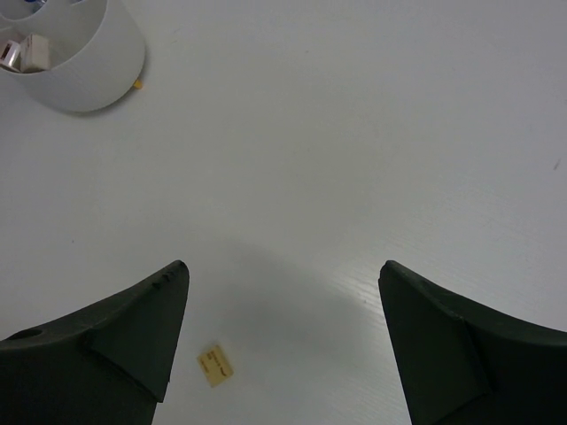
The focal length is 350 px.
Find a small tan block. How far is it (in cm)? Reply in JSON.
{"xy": [213, 362], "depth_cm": 32.9}
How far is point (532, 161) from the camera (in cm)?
34.2
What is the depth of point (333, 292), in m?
0.339
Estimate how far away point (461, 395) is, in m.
0.080
